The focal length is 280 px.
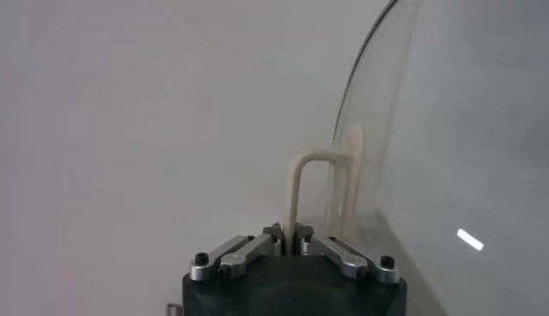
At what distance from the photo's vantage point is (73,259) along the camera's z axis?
637 mm

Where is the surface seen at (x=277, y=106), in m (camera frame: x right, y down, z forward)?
(0.003, -0.103, 0.547)

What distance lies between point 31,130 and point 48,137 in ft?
0.111

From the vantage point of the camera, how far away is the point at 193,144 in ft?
1.864

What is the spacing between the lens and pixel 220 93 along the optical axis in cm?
53.4

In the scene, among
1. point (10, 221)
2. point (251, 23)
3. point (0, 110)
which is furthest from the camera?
point (10, 221)

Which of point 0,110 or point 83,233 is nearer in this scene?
point 0,110

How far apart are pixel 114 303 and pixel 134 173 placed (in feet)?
1.145

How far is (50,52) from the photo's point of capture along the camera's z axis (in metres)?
0.499

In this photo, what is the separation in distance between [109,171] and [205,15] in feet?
1.199

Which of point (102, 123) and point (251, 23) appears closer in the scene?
point (251, 23)

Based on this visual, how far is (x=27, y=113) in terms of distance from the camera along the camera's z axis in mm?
536

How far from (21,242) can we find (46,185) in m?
0.166

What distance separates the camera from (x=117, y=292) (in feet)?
2.185

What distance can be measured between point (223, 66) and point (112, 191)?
1.158 feet

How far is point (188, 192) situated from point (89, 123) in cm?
23.3

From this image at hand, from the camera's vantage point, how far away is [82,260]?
0.639 m

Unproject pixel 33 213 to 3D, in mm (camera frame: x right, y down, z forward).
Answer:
(-519, 115, 597)

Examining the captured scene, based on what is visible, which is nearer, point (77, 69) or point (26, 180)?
point (77, 69)

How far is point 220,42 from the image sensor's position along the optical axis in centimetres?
50.0

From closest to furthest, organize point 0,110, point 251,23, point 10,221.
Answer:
point 251,23
point 0,110
point 10,221

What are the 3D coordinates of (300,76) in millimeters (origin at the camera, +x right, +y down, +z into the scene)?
(46, -154, 527)

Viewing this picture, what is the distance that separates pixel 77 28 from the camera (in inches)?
19.07
